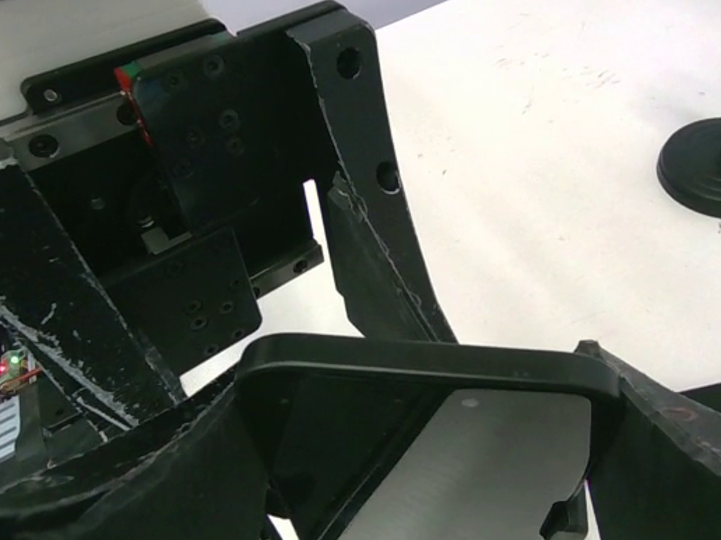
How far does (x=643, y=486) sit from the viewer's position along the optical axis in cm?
9.6

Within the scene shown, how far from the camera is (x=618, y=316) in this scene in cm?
40.2

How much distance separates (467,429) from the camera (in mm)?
107

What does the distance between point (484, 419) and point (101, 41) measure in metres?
0.131

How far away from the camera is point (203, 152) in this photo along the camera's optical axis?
171 millimetres

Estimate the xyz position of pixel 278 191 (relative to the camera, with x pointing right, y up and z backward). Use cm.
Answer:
(-2.5, 2.4, -19.3)

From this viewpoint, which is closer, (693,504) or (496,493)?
(693,504)

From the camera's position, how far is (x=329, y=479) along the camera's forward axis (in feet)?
0.394

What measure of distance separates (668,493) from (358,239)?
11.6 centimetres

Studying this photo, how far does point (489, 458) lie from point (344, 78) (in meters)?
0.106

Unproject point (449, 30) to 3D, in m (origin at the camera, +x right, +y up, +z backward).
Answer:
(0.107, 0.286, -0.717)

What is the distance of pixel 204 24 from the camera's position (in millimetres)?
167

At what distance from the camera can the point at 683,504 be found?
0.262 ft

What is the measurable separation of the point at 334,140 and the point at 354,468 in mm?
90

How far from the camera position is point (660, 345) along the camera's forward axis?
0.379 m

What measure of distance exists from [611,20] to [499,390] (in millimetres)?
681

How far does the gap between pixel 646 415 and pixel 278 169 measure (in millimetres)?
129

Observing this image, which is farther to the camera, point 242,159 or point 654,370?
point 654,370

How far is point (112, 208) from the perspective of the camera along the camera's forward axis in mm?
176

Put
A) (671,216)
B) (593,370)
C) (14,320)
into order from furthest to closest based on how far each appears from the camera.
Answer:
1. (671,216)
2. (14,320)
3. (593,370)

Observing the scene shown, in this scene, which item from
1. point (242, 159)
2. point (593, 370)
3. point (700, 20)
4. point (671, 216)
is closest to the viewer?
point (593, 370)

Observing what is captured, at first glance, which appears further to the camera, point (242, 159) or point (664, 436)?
point (242, 159)

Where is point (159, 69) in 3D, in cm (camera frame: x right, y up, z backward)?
(-4.8, 4.9, -15.4)
